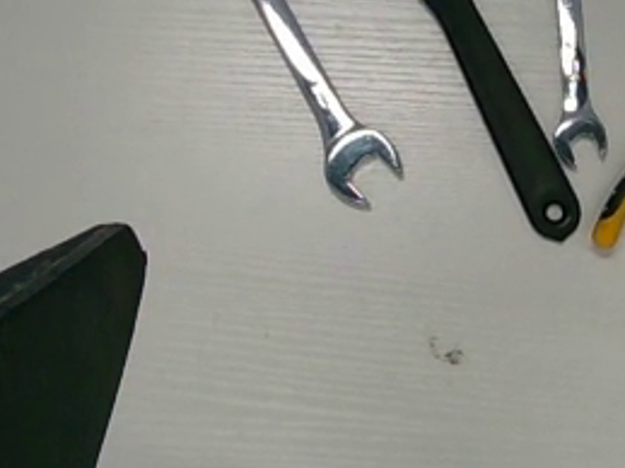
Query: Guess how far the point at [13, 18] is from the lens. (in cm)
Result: approx. 47.2 cm
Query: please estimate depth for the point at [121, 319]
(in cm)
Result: approx. 15.0 cm
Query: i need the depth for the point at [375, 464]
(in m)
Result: approx. 0.430 m
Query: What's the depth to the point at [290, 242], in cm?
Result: approx. 44.4 cm
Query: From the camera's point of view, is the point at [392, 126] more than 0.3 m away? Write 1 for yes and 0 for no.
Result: 1
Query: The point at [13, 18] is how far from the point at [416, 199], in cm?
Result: approx. 21.6 cm
